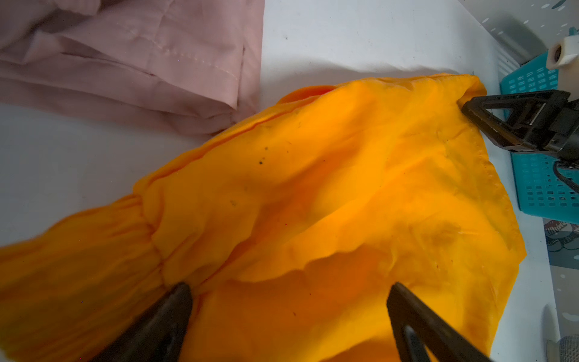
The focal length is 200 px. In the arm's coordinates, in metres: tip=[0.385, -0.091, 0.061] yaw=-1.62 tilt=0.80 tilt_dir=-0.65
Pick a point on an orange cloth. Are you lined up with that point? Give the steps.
Orange cloth: pixel (344, 195)
Going straight down, the gripper lands at: (260, 277)
Error right in the image ≈ 0.053 m
Error up in the image ≈ 0.046 m
Image right, in the arm's axes = (cos(yaw), sin(yaw)) = (cos(-1.62), sin(-1.62)) = (-0.049, -0.999)
Image up, in the arm's axes = (-sin(yaw), cos(yaw)) = (0.999, -0.049)
Move = error right × image right + error up × image up = 0.053 × (-0.049, -0.999) + 0.046 × (0.999, -0.049) = (0.043, -0.055) m
New position = tip + move = (0.385, -0.091) + (0.043, -0.055) = (0.428, -0.146) m
Length of the move = √(0.043² + (-0.055)²) = 0.070 m
Lined up (within 0.02 m)? 0.070 ≥ 0.02, so no
